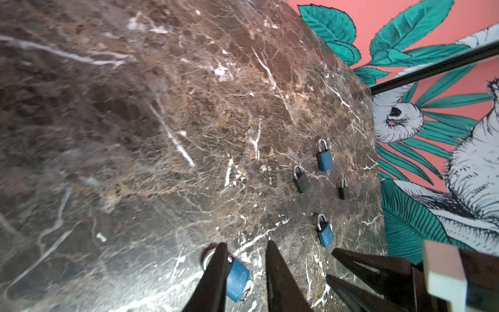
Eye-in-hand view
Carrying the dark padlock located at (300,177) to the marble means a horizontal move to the left in the frame.
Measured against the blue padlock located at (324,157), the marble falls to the left in the image.
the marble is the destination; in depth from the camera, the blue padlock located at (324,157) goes closer
